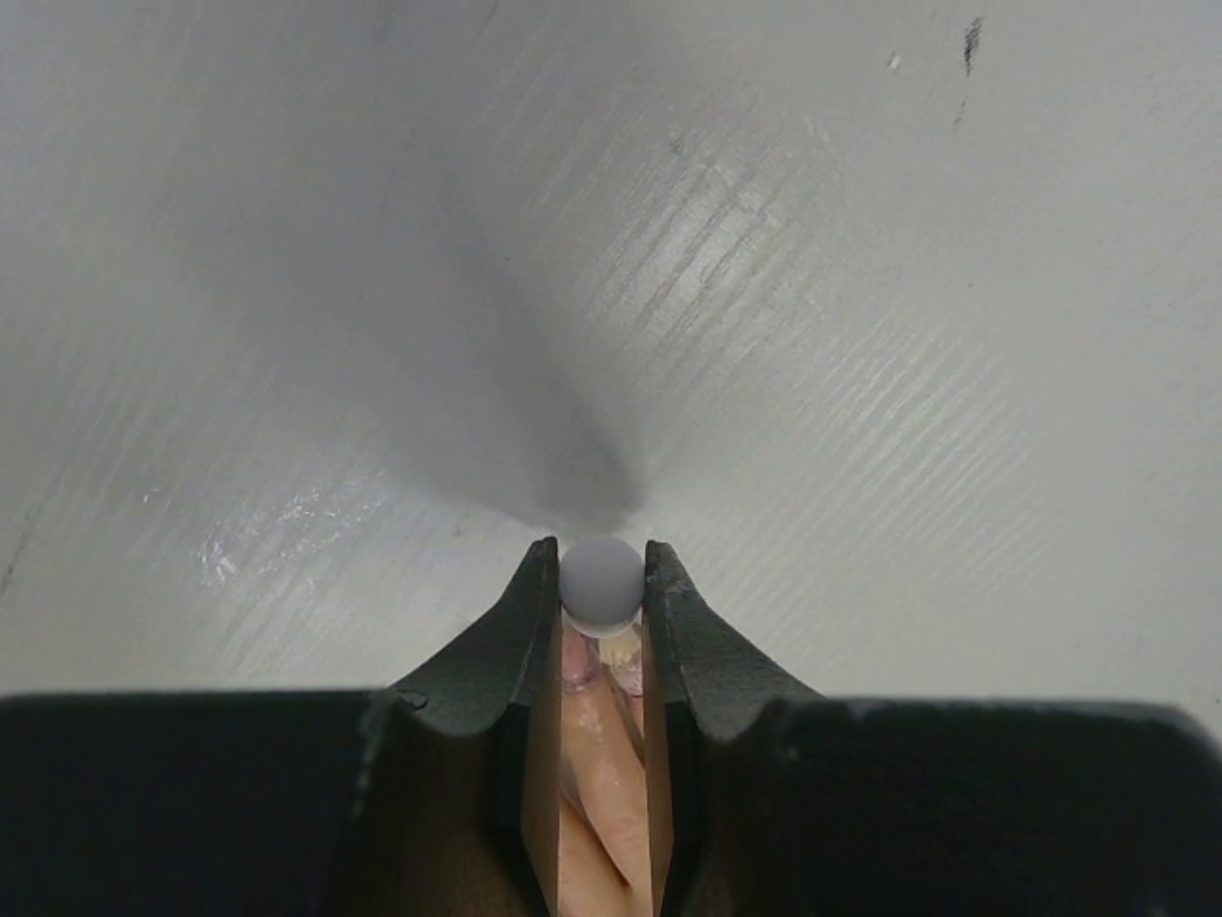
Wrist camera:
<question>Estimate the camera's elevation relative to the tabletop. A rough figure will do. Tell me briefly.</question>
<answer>The lens's height over the tabletop is 5 inches.</answer>
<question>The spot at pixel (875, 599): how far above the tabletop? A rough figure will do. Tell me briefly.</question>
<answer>Relative to the tabletop, the height of the spot at pixel (875, 599) is 0 inches.</answer>
